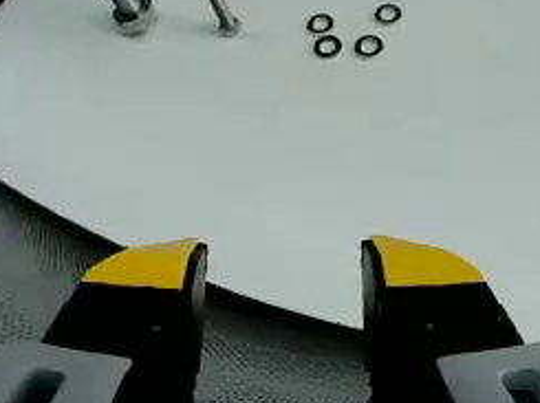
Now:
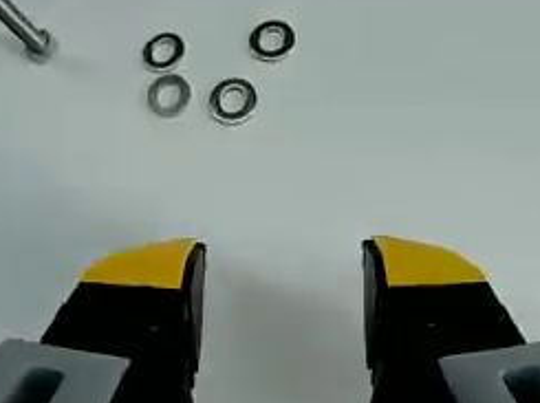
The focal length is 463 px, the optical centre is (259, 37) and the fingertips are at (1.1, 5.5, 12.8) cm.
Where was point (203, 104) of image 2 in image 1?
[350, 50]
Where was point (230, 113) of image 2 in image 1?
[368, 53]
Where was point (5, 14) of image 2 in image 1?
[216, 1]
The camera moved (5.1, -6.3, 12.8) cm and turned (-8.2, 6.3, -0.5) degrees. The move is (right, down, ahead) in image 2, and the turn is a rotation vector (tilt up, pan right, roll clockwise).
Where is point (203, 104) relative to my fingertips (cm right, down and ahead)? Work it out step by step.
In image 1: (350, 50)
Lens distortion: small
Corrected for the turn = (350, 50) rotated by (8.2, -6.3, 0.5) degrees = (299, -16)
Disparity in y = -16 − 104 = -120 px
Pixels from centre = -16 − 37 = -53 px
Depth = (focal length × move down − pixels from centre × move ahead) ÷ disparity = (463 × (-6.3) − (-53) × 12.8) ÷ (-120) = (-2916.9 − (-678.4)) ÷ (-120) = -2238.5 ÷ (-120) = 18.7 cm
Right of the camera = (x − centre x) × depth ÷ focal length = (203 − 259) × 18.7 ÷ 463 = -2.3 cm
Down from the camera = (y − centre y) × depth ÷ focal length = (104 − 37) × 18.7 ÷ 463 = 2.7 cm
From the fingertips = (right, down, depth) − fingertips = (-2.3, 2.7, 18.7) − (1.1, 5.5, 12.8) = (-3.4, -2.8, 5.9) cm
Would the fingertips close on that exact spot? no
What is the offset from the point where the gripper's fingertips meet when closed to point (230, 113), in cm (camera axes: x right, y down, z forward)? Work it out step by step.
In image 1: (368, 53)
Lens distortion: small
Corrected for the turn = (368, 53) rotated by (8.2, -6.3, 0.5) degrees = (316, -12)
Disparity in y = -12 − 113 = -125 px
Pixels from centre = -12 − 37 = -49 px
Depth = (focal length × move down − pixels from centre × move ahead) ÷ disparity = (463 × (-6.3) − (-49) × 12.8) ÷ (-125) = (-2916.9 − (-627.2)) ÷ (-125) = -2289.7 ÷ (-125) = 18.3 cm
Right of the camera = (x − centre x) × depth ÷ focal length = (230 − 259) × 18.3 ÷ 463 = -1.1 cm
Down from the camera = (y − centre y) × depth ÷ focal length = (113 − 37) × 18.3 ÷ 463 = 3.0 cm
From the fingertips = (right, down, depth) − fingertips = (-1.1, 3.0, 18.3) − (1.1, 5.5, 12.8) = (-2.2, -2.5, 5.5) cm
Would the fingertips close on that exact spot? no
